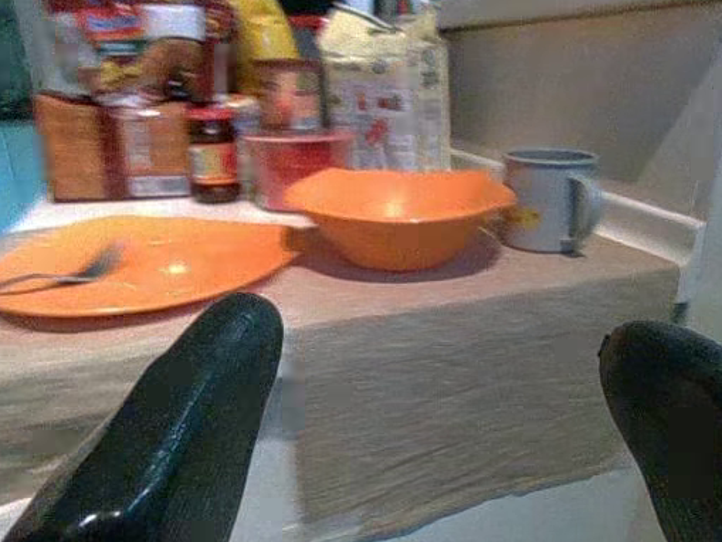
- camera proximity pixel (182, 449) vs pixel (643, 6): pixel (182, 449)
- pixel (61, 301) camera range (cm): 38.7
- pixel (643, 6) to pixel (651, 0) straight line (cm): 2.3
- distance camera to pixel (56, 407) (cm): 30.2
